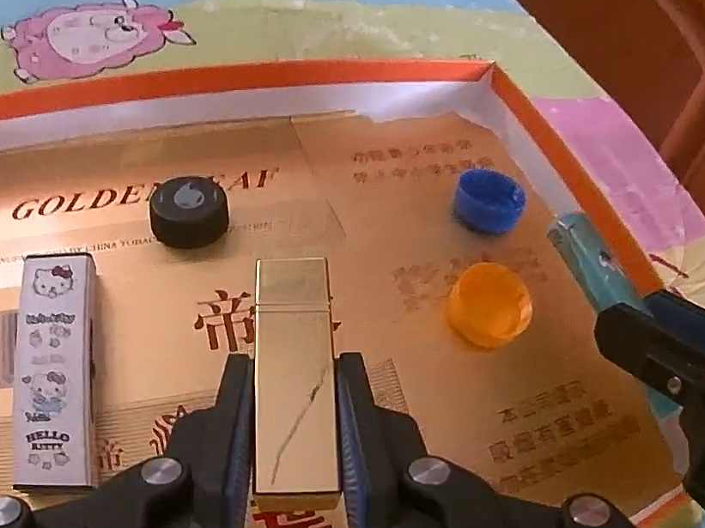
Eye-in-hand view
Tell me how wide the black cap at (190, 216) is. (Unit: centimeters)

3 centimeters

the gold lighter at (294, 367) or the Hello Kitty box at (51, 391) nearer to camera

the gold lighter

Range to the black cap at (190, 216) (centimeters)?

18 centimeters

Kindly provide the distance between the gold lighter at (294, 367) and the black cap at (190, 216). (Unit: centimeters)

9 centimeters

